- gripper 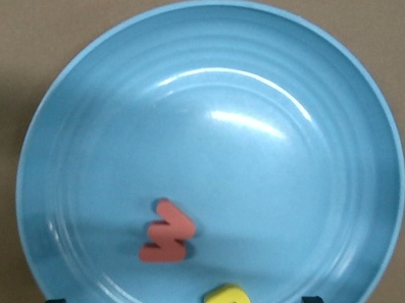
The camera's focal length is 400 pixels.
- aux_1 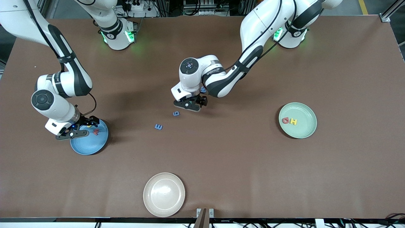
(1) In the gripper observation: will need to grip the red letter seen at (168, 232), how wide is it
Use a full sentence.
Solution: The width of the red letter seen at (168, 232) is 2.2 cm.
